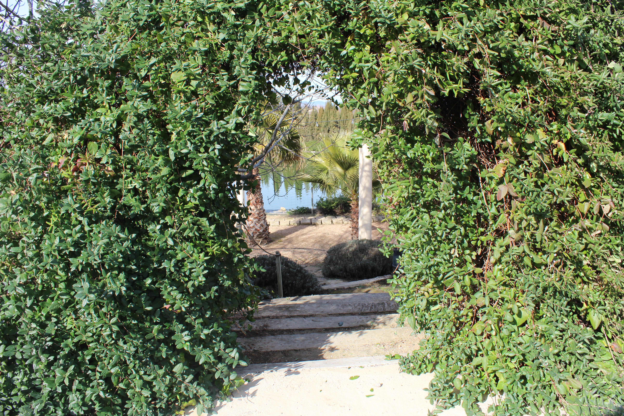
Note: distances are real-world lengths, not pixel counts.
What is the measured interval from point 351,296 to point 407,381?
2051mm

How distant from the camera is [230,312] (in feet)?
8.43

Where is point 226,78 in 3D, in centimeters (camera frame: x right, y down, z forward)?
(-51, -78, 218)

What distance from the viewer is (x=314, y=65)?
2.49 metres

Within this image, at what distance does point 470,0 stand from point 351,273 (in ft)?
21.1

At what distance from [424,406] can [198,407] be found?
4.64 feet

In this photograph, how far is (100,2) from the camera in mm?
2191

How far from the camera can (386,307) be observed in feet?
13.5

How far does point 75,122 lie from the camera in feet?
7.06

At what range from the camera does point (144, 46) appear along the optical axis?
216 cm

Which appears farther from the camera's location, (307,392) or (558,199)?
(307,392)

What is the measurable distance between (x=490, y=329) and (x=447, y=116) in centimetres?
137

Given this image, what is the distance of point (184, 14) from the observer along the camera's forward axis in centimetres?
217

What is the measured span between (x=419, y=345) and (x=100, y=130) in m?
2.53

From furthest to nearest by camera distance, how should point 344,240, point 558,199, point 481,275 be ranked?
1. point 344,240
2. point 481,275
3. point 558,199

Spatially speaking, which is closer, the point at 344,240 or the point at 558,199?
the point at 558,199

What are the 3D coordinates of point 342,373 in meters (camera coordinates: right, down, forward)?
(0.21, 1.16, 2.55)

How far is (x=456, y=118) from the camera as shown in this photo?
2408 mm

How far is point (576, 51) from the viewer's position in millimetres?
2012

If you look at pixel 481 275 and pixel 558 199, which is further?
pixel 481 275

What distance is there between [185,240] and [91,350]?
80 centimetres

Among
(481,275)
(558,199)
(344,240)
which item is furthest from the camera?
(344,240)

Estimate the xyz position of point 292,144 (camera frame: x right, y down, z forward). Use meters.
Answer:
(-0.53, -1.73, 9.91)
